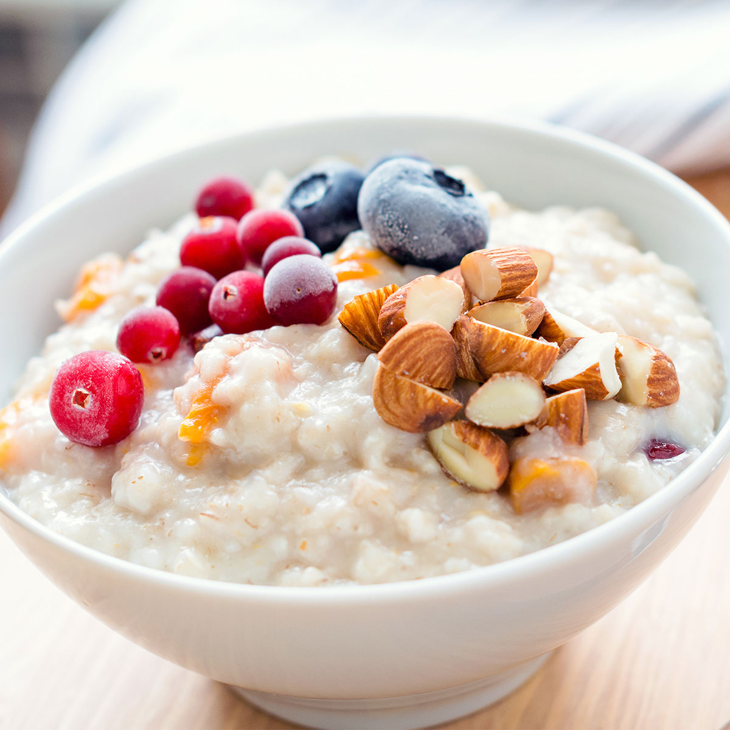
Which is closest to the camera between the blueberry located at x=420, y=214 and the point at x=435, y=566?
the point at x=435, y=566
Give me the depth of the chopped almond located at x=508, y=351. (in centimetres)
approximately 13.8 cm
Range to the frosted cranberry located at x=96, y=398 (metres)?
approximately 0.143 m
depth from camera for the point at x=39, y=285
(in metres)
approximately 0.176 m
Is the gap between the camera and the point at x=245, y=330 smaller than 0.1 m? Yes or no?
no
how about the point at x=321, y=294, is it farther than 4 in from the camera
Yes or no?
yes
